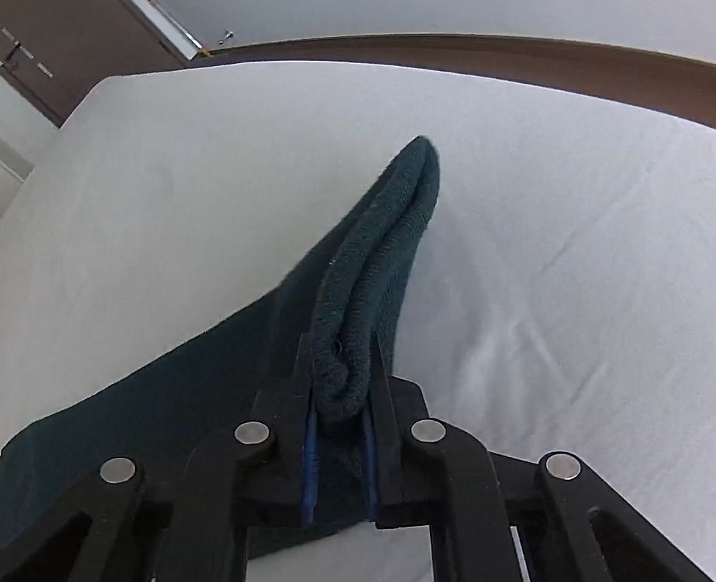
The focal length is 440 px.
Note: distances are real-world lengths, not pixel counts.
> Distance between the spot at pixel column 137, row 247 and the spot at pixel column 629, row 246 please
34.5 centimetres
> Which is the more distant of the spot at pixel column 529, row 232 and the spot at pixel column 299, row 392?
the spot at pixel column 529, row 232
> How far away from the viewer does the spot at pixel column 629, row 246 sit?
14.8 centimetres
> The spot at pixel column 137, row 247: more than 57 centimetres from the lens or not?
no
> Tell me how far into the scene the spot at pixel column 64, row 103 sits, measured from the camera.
192.2 centimetres
